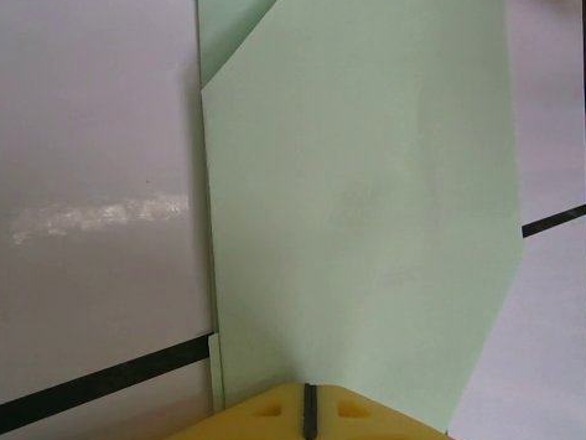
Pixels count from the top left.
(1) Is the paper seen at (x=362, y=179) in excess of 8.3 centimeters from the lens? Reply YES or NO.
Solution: YES.
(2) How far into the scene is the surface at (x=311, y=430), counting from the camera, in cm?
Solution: 7.2 centimeters.
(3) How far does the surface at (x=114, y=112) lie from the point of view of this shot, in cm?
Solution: 7.3 centimeters.
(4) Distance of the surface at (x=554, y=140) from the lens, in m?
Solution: 0.162 meters.
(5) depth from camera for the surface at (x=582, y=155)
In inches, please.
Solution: 7.0 inches.
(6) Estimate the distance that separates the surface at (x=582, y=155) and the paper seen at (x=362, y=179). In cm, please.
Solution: 11.7 centimeters.
